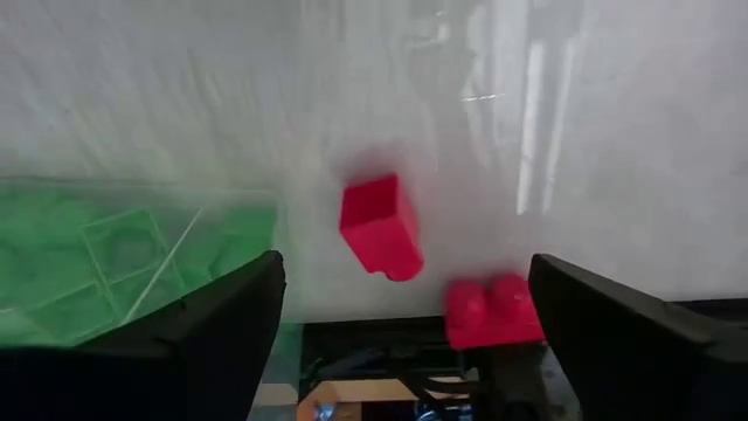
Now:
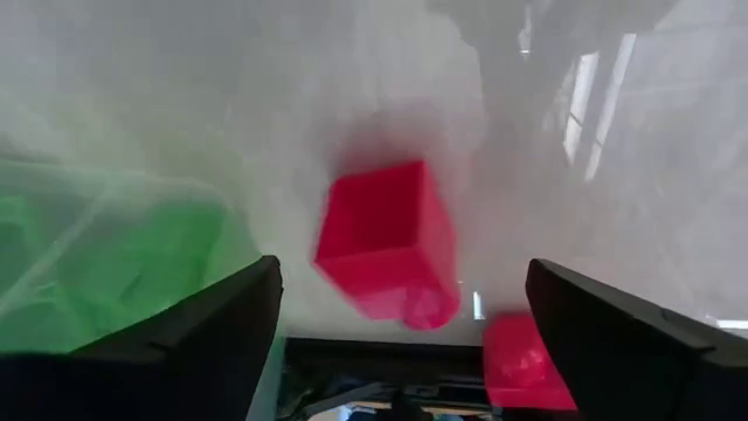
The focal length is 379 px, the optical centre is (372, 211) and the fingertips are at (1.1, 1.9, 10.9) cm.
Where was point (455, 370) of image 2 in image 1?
[427, 334]
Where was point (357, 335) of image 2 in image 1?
[353, 316]
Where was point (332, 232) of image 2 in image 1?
[346, 217]
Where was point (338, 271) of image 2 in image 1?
[350, 237]
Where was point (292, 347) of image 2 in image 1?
[307, 329]
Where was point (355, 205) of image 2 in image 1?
[358, 202]
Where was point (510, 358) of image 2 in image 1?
[460, 308]
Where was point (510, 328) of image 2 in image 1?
[461, 288]
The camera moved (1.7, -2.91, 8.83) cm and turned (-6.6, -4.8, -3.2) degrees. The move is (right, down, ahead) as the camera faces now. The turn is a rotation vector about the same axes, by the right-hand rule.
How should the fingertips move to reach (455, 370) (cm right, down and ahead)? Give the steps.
In image 1: (427, 334)
Lens distortion: small
Corrected for the turn = (427, 334) rotated by (6.6, 4.8, 3.2) degrees = (452, 292)
Shift in y = 292 − 370 = -78 px
Pixels from centre = 292 − 211 = 81 px
Depth = (focal length × move down − pixels from centre × move ahead) / shift = (379 × (-2.91) − 81 × 8.83) / (-78) = (-1102.89 − 715.23) / (-78) = -1818.12 / (-78) = 23.3 cm
Right of the camera = (x − centre x) × depth / focal length = (455 − 372) × 23.3 / 379 = 5.1 cm
Down from the camera = (y − centre y) × depth / focal length = (370 − 211) × 23.3 / 379 = 9.8 cm
From the fingertips = (right, down, depth) − fingertips = (5.1, 9.8, 23.3) − (1.1, 1.9, 10.9) = (4.0, 7.9, 12.4) cm
Is that point where the fingertips would close? no
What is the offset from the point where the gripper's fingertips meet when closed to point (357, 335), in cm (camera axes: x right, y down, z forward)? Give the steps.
In image 1: (353, 316)
Lens distortion: small
Corrected for the turn = (353, 316) rotated by (6.6, 4.8, 3.2) degrees = (380, 270)
Shift in y = 270 − 335 = -65 px
Pixels from centre = 270 − 211 = 59 px
Depth = (focal length × move down − pixels from centre × move ahead) / shift = (379 × (-2.91) − 59 × 8.83) / (-65) = (-1102.89 − 520.97) / (-65) = -1623.86 / (-65) = 25.0 cm
Right of the camera = (x − centre x) × depth / focal length = (357 − 372) × 25.0 / 379 = -1.0 cm
Down from the camera = (y − centre y) × depth / focal length = (335 − 211) × 25.0 / 379 = 8.2 cm
From the fingertips = (right, down, depth) − fingertips = (-1.0, 8.2, 25.0) − (1.1, 1.9, 10.9) = (-2.1, 6.3, 14.1) cm
Is that point where the fingertips would close? no
